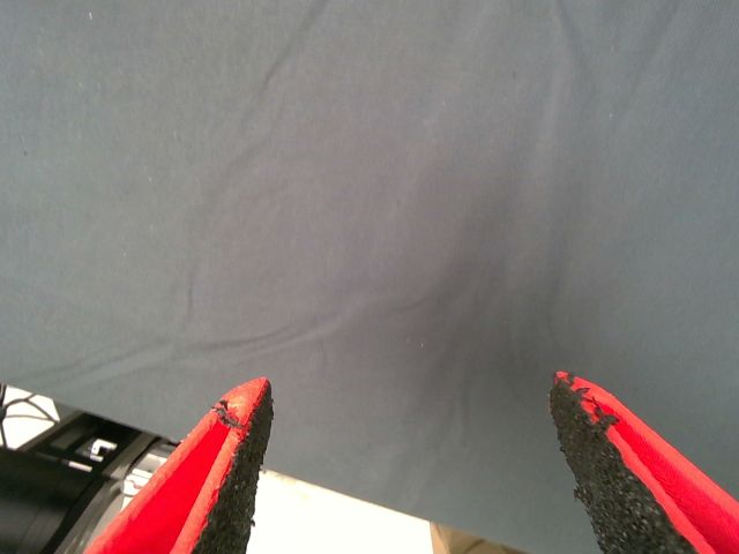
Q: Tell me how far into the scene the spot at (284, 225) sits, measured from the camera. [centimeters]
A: 23.5 cm
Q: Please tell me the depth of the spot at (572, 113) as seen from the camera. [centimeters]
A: 21.8 cm
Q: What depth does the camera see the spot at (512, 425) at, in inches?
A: 10.7 in
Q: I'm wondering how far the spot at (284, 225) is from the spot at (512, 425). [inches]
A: 7.2 in
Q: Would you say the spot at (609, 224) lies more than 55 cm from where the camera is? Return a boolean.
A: False
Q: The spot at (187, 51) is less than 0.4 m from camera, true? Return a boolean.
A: True
